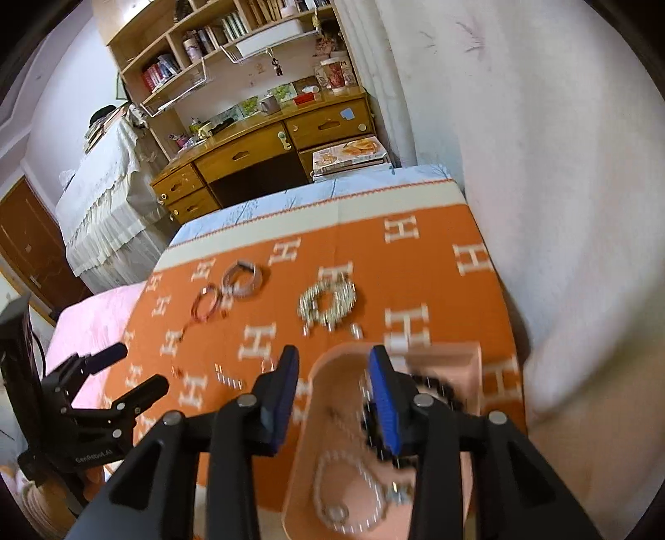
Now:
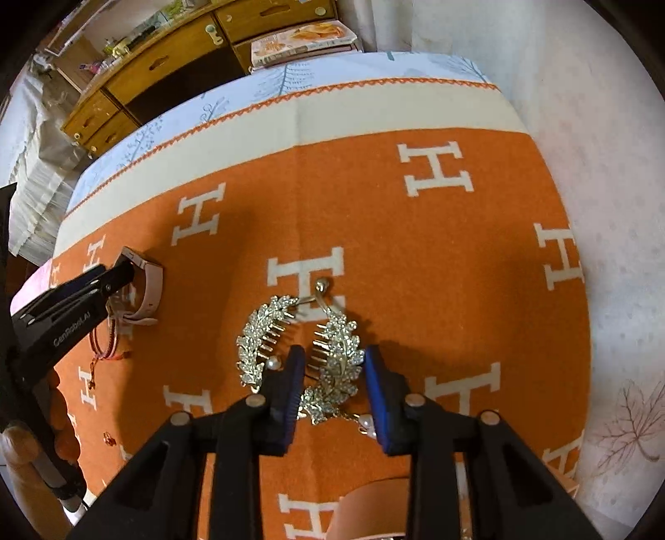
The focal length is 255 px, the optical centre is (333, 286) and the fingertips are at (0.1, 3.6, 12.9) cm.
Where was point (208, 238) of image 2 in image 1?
[290, 261]
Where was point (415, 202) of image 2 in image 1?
[388, 244]
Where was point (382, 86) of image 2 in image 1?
[383, 192]
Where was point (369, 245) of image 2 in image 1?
[365, 261]
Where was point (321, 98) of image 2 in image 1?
[352, 199]
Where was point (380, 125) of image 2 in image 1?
[378, 212]
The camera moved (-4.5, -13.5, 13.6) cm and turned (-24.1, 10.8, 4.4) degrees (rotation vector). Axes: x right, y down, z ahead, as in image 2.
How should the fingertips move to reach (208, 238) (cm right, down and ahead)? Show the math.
Same point in image 1: (290, 261)
Lens distortion: significant, but it mostly cancels in the depth
With the camera's turn undone = (290, 261) rotated by (24.1, -10.8, -4.4) degrees = (220, 142)
Parallax in y = 142 - 238 = -96 px
Pixels from centre = 142 - 286 = -144 px
Depth = (focal length * move down - pixels from centre * move ahead) / parallax = (255 * (-13.5) - (-144) * 13.6) / (-96) = (-3442.5 - (-1958.4)) / (-96) = -1484.1 / (-96) = 15.5 cm
Right of the camera ~ -8.5 cm
Down from the camera ~ -3.2 cm
From the fingertips = (right, down, depth) - fingertips = (-8.5, -3.2, 15.5) - (0.1, 3.6, 12.9) = (-8.6, -6.8, 2.6) cm
Between the fingers? no
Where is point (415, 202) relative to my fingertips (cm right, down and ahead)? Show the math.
Same point in image 1: (388, 244)
Lens distortion: small
With the camera's turn undone = (388, 244) rotated by (24.1, -10.8, -4.4) degrees = (335, 117)
Parallax in y = 117 - 202 = -85 px
Pixels from centre = 117 - 286 = -169 px
Depth = (focal length * move down - pixels from centre * move ahead) / parallax = (255 * (-13.5) - (-169) * 13.6) / (-85) = (-3442.5 - (-2298.4)) / (-85) = -1144.1 / (-85) = 13.5 cm
Right of the camera ~ 4.7 cm
Down from the camera ~ -4.8 cm
From the fingertips = (right, down, depth) - fingertips = (4.7, -4.8, 13.5) - (0.1, 3.6, 12.9) = (4.6, -8.4, 0.6) cm
Between the fingers? no
